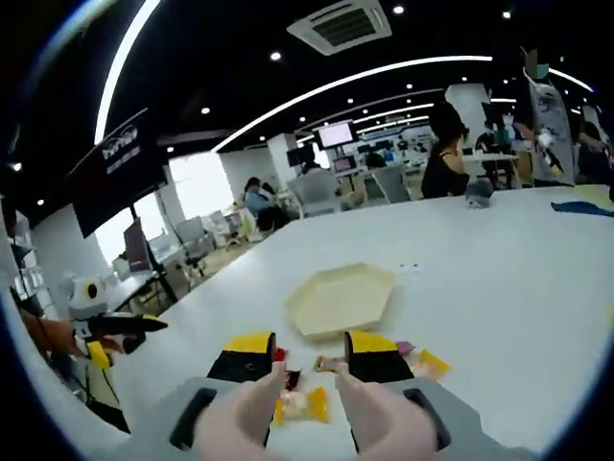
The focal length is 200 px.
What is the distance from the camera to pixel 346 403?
0.219ft

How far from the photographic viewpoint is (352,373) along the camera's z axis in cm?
7.1

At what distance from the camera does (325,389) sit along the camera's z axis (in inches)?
8.31

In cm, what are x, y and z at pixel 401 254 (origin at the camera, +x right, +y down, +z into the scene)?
(23.2, 4.1, 48.2)

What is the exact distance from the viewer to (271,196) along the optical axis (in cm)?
296.7

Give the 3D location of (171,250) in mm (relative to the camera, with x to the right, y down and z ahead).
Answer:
(-1601, 140, 1936)

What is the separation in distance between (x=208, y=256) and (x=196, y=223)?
1778 millimetres

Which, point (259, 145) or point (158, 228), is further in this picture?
point (259, 145)

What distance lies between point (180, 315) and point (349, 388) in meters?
0.62

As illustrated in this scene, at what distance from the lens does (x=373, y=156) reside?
173.9 cm

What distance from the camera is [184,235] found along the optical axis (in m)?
2.61

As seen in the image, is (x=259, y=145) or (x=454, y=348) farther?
(x=259, y=145)

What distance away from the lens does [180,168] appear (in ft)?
13.70

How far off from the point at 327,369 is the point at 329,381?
20 millimetres

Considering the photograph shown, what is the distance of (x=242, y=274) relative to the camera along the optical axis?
0.68 metres

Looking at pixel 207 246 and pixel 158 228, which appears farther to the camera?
pixel 158 228

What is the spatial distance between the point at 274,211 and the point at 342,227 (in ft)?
6.42
